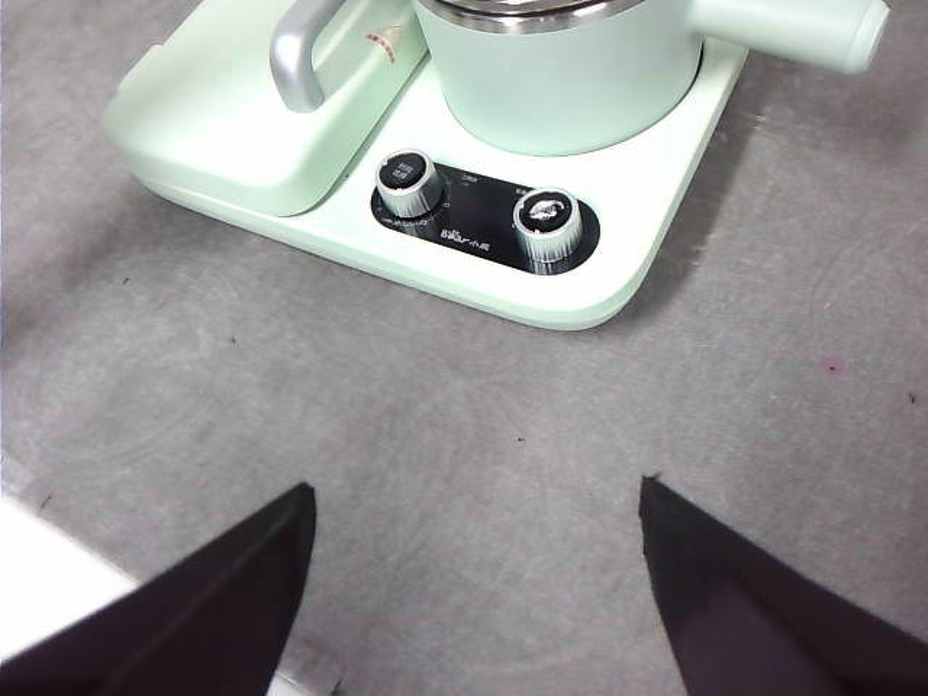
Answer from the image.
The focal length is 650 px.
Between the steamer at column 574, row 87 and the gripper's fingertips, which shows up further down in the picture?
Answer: In the picture, the gripper's fingertips appear further down.
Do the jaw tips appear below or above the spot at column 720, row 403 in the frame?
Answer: In the frame, the jaw tips are below the spot at column 720, row 403.
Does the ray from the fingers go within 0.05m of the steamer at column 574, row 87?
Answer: No.
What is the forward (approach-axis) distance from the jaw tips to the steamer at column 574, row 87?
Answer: Close to 0.245m.
